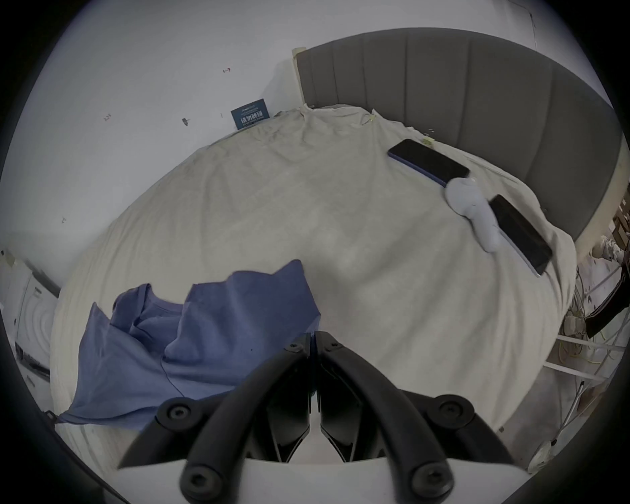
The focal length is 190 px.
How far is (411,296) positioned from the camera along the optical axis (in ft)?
0.618

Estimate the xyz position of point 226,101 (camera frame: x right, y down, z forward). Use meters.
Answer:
(-0.422, -0.717, 0.655)

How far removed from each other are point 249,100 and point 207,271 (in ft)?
2.984

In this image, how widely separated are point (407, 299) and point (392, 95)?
0.492 m

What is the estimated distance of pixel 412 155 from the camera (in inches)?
12.53

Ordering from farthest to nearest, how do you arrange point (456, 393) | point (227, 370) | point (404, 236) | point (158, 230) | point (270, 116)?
point (270, 116) > point (158, 230) > point (404, 236) > point (227, 370) > point (456, 393)

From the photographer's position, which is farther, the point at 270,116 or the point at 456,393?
the point at 270,116

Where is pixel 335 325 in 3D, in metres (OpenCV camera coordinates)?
(0.021, 0.077, 0.188)

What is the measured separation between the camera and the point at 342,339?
0.179 metres

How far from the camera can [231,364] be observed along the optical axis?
177 millimetres

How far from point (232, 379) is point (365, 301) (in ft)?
0.562

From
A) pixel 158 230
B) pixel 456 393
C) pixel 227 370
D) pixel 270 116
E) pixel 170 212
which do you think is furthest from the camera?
pixel 270 116

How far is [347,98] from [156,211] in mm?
707

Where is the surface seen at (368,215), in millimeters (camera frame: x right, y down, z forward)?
(76, -51, 260)

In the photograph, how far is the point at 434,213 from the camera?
0.797 ft

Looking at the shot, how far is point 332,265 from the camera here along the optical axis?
229 mm

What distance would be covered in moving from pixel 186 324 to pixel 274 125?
2.330 ft

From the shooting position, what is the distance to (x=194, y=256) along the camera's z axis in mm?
280

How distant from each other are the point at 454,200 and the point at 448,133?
0.197m

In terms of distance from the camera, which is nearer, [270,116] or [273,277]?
[273,277]

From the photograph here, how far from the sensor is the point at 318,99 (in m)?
0.638

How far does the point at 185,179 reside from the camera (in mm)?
510

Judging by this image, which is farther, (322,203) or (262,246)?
(322,203)
